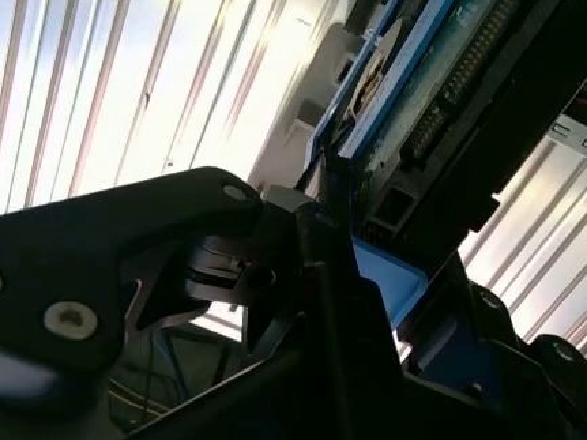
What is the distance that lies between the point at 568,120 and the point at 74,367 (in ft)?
1.05

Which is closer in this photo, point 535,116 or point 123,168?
point 535,116

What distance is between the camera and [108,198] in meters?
0.10

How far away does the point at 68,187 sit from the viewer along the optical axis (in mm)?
574

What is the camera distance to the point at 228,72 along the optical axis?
49.8cm

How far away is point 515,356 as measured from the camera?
10.0cm

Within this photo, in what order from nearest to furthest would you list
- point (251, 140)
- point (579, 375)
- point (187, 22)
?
point (579, 375)
point (187, 22)
point (251, 140)

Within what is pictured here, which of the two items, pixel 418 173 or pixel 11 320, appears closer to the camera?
pixel 11 320

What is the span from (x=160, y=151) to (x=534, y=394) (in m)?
0.49

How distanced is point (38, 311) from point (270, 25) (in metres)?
0.44

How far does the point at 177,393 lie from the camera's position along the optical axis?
72.24 inches

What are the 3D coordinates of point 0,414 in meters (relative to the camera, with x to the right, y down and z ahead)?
(-0.036, 0.024, 0.069)

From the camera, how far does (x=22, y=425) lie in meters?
0.07

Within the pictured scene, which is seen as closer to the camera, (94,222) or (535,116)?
(94,222)

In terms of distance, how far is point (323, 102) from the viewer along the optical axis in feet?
1.61

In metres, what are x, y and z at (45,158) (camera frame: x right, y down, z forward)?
(-0.245, -0.060, 0.561)

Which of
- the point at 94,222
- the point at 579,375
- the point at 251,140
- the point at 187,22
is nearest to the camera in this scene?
the point at 94,222

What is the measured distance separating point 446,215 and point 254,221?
4.7 cm

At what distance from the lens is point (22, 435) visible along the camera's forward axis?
0.07 meters

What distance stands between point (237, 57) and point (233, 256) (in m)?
0.41

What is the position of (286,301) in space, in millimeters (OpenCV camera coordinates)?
(-1, 16, 105)

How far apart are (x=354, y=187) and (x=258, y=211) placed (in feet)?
0.14

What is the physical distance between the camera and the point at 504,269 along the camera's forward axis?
560 mm
